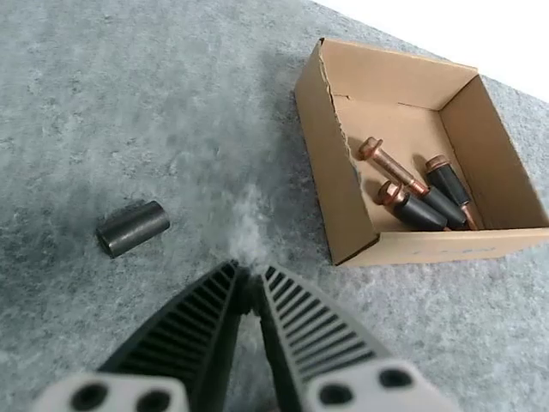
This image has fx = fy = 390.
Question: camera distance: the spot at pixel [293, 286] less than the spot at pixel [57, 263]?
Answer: Yes.

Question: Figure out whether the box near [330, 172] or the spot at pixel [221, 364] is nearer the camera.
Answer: The spot at pixel [221, 364].

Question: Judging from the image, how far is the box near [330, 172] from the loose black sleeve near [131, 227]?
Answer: Around 12.5 cm.

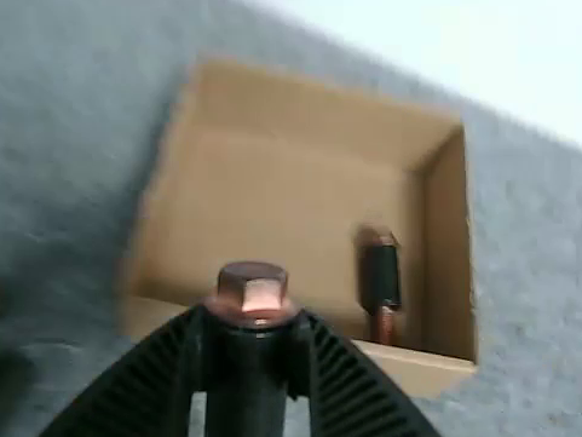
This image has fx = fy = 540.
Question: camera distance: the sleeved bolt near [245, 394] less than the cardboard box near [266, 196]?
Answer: Yes.

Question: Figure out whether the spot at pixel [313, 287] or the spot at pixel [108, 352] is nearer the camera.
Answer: The spot at pixel [108, 352].

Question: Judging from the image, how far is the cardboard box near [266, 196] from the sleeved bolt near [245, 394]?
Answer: Around 21.0 cm.

